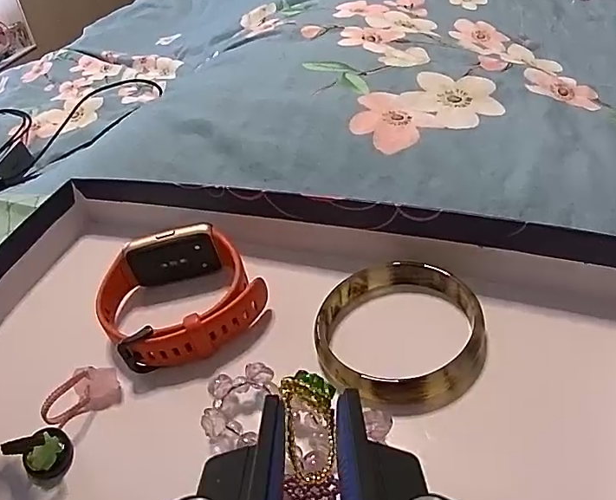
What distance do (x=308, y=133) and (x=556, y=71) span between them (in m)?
0.318

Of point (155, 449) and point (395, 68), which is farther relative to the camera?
point (395, 68)

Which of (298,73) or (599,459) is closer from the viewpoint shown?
(599,459)

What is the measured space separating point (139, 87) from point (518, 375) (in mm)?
768

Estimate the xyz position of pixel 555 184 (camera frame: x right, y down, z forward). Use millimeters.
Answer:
(181, -50, 359)

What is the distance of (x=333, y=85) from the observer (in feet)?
1.584

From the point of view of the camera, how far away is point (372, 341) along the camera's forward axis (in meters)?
0.193

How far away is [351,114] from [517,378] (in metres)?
0.320

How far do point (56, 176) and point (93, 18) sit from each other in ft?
7.480

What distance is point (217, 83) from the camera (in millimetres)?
542

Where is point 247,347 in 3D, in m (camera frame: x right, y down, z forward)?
(-0.023, 0.037, 0.203)

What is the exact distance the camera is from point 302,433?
127 millimetres

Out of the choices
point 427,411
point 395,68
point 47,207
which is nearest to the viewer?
point 427,411

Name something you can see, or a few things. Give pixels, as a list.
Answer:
- gold chain [304,444]

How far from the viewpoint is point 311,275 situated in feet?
0.742

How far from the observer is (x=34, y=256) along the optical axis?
26.2 centimetres

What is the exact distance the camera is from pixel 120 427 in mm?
183

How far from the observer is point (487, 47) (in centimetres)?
60.0
